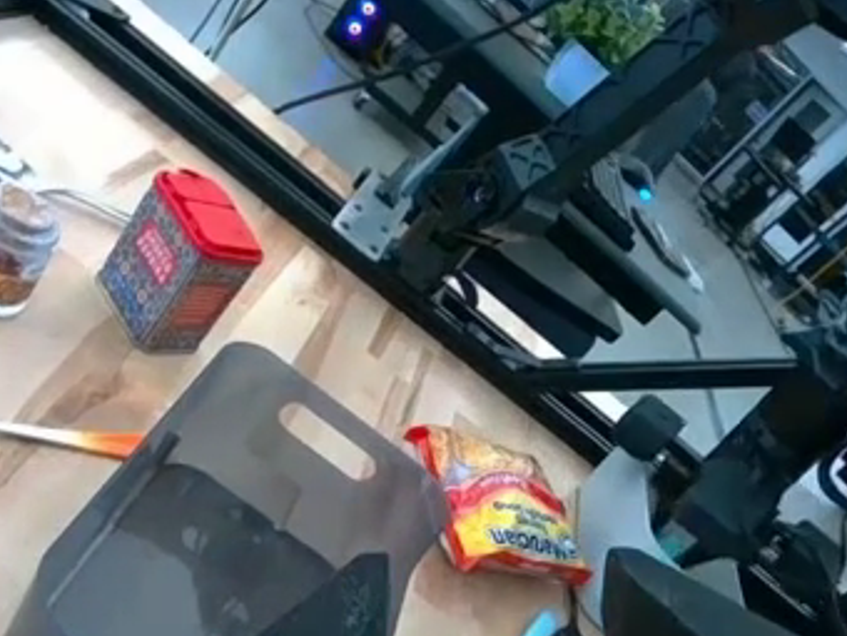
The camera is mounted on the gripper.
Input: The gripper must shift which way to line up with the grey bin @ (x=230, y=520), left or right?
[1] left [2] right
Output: 1
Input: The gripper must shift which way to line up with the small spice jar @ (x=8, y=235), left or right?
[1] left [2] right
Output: 1
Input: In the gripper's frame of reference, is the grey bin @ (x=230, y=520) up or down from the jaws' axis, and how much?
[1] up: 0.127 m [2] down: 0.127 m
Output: 2
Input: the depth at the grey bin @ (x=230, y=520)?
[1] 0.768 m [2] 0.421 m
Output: 2
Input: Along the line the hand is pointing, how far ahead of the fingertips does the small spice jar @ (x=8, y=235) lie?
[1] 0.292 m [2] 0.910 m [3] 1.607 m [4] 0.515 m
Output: 1
